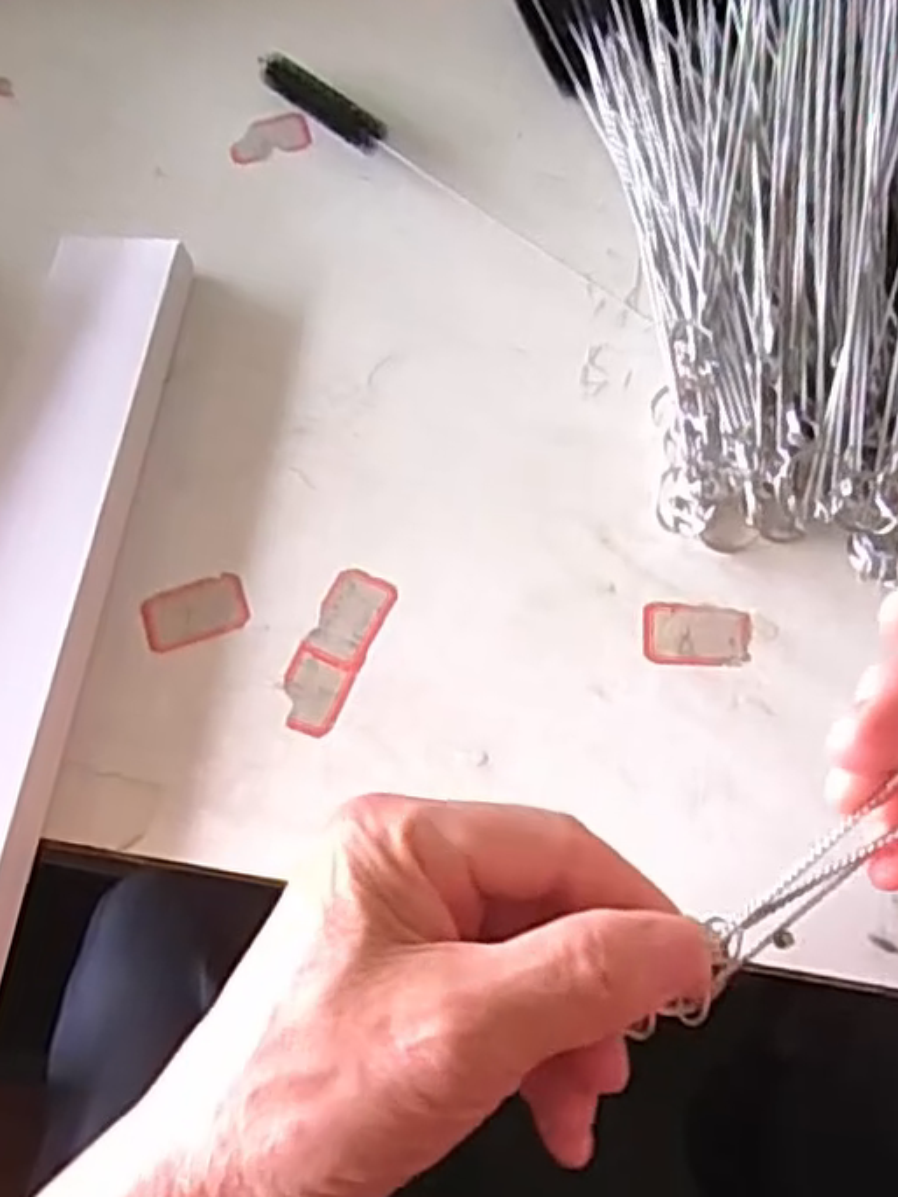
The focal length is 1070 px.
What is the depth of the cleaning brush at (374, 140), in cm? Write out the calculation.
Edges: (258, 64), (640, 300)
Real size parallel to the image plane ≈ 18.9 cm
Size in pixels = √((640 − 258)² + (300 − 64)²) = 449 px
Depth = focal length × real size ÷ size in pixels = 1070 × 18.9 ÷ 449 = 45.0 cm
